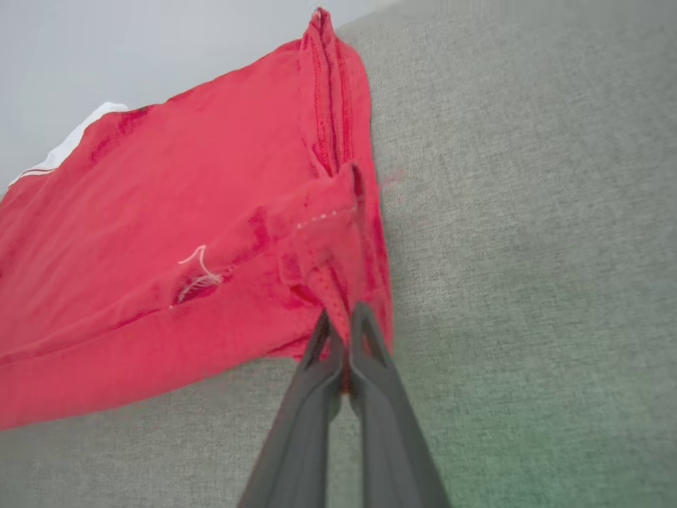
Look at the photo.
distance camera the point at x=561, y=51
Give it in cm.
roughly 17.8 cm
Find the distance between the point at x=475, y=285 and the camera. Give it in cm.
roughly 13.7 cm
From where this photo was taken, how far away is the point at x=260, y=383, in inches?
roughly 6.0 in
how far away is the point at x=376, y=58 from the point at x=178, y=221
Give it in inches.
roughly 6.8 in
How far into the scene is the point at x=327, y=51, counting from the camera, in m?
roughly 0.231 m
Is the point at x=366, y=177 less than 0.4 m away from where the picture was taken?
yep
